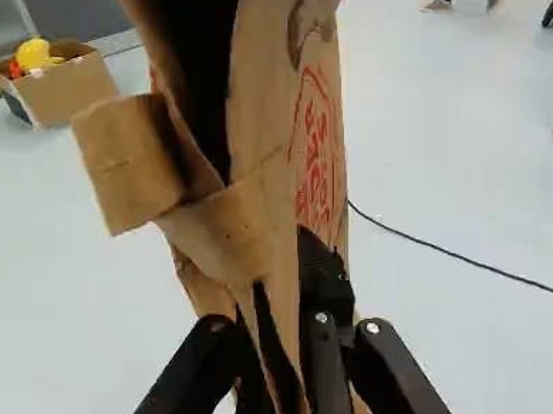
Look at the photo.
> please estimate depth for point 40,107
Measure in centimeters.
171.4 cm
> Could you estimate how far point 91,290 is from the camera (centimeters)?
117.6 cm
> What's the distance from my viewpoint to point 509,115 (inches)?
80.7 in
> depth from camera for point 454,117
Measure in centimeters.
202.8 cm
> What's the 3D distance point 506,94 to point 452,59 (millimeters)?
638 mm
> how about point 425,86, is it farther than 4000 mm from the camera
no
